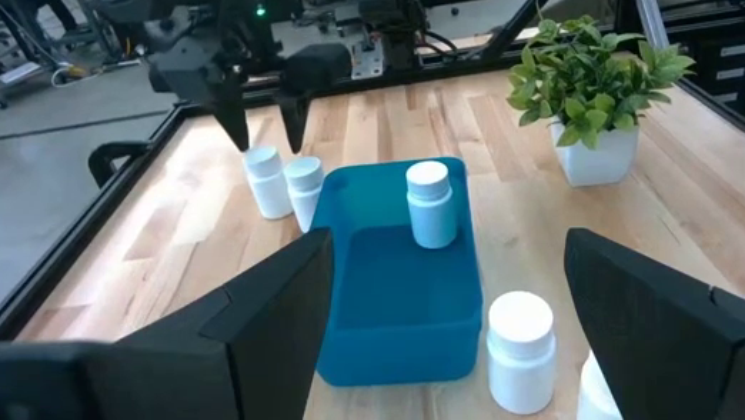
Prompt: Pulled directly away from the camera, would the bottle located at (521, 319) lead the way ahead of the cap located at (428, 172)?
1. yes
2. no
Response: 2. no

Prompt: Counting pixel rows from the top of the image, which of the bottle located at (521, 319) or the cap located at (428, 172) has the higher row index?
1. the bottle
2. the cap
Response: 1. the bottle

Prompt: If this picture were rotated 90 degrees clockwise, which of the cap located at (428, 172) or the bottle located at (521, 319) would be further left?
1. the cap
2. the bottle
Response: 2. the bottle

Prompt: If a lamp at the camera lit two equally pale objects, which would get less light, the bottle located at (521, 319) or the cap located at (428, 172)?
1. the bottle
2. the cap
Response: 2. the cap

